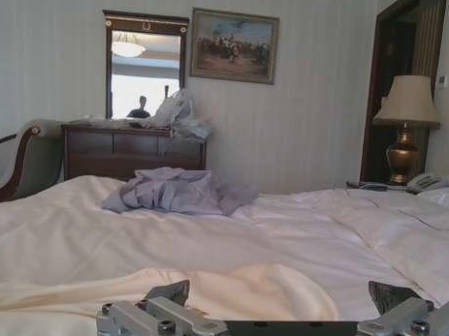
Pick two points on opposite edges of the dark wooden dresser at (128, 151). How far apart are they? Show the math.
Actual size ~ 112.7 cm
Opposite edges: (64, 151), (205, 151)
Size in the image = 205 - 64 = 141 px
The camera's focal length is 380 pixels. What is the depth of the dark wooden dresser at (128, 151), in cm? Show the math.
Depth = focal length * actual size / size in the image = 380 * 112.7 / 141 = 303.7 cm
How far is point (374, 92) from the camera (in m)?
3.651
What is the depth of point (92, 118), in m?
3.311
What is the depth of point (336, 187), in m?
3.867
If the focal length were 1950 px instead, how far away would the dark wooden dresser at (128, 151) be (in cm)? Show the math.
Depth = focal length * actual size / size in the image = 1950 * 112.7 / 141 = 1558.6 cm
